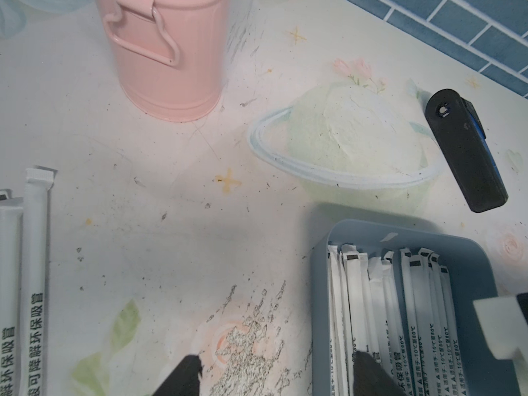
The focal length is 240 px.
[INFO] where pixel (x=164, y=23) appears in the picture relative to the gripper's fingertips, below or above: Above.
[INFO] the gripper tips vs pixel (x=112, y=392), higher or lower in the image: Higher.
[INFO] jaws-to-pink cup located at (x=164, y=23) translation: 6.8 centimetres to the left, 11.9 centimetres up, 11.9 centimetres forward.
